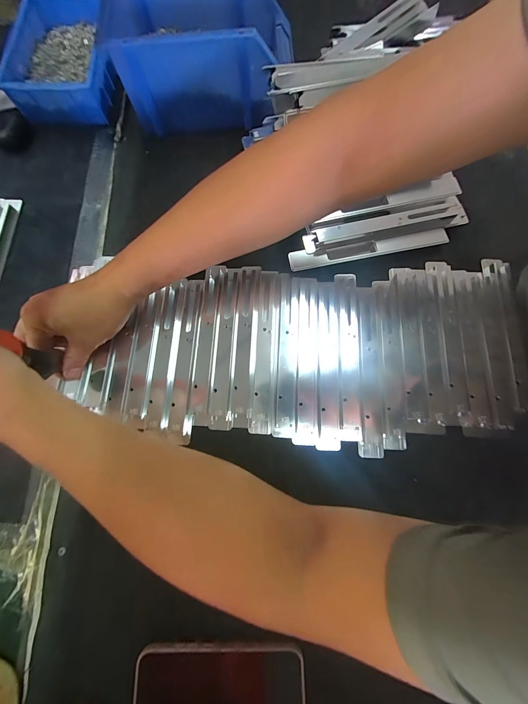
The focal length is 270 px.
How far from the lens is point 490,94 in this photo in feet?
0.551

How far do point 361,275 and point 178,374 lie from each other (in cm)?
26.6

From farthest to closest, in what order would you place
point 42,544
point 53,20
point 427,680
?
point 53,20 > point 42,544 > point 427,680

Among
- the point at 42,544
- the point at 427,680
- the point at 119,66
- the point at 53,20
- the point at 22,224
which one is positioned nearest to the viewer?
the point at 427,680

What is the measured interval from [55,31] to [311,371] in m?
0.670

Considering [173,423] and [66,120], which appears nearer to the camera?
[173,423]

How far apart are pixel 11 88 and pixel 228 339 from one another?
1.517ft

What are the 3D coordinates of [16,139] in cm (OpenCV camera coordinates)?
(-36.6, -31.4, 40.2)

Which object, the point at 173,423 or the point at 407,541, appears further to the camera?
the point at 173,423

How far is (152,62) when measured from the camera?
1.087ft

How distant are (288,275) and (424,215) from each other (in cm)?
18.9

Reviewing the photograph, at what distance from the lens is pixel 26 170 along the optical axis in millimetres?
404

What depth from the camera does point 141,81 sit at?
34.9 cm

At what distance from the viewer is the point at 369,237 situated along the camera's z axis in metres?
0.355

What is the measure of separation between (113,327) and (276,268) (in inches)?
8.35

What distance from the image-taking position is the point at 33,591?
288mm

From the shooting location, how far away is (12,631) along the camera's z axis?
11.21 inches

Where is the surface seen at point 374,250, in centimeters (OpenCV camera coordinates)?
(15.0, -13.9, 37.0)

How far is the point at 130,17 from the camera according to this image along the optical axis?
0.380m

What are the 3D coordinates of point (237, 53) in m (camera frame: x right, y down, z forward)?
(-0.032, -0.362, 0.329)

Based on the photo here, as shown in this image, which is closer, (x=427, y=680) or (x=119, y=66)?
(x=427, y=680)

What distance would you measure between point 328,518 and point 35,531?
32.5 cm

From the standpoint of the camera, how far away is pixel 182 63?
0.336 meters
